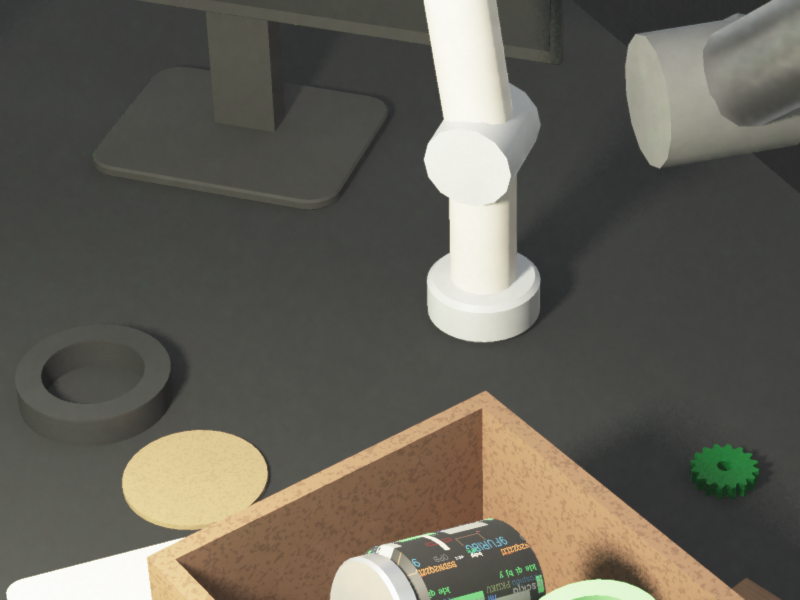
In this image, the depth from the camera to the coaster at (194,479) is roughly 1.68 metres.
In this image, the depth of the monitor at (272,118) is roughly 2.02 metres.
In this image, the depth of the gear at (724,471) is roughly 1.67 metres.
